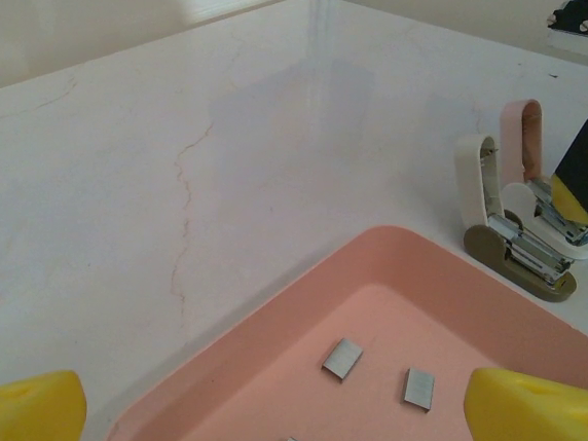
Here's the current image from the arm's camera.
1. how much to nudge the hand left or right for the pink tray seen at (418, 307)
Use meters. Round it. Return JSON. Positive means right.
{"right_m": 0.08}
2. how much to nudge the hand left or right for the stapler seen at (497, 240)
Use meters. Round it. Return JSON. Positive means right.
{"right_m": 0.14}
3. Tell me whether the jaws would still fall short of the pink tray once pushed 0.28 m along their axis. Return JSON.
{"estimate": false}
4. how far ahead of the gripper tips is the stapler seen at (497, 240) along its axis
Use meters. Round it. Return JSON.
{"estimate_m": 0.15}
